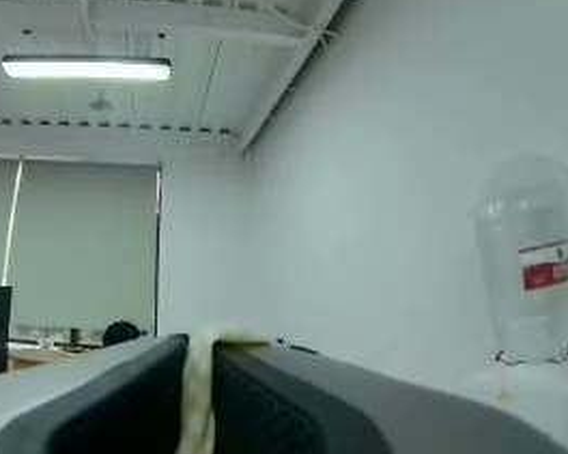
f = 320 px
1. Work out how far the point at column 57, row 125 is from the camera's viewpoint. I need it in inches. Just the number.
124.1
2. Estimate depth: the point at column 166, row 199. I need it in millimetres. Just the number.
3678
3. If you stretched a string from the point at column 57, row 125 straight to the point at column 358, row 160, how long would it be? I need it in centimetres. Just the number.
347.2
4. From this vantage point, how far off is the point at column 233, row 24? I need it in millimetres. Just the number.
1940
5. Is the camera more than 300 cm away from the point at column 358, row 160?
no
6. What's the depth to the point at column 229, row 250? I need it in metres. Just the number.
3.812
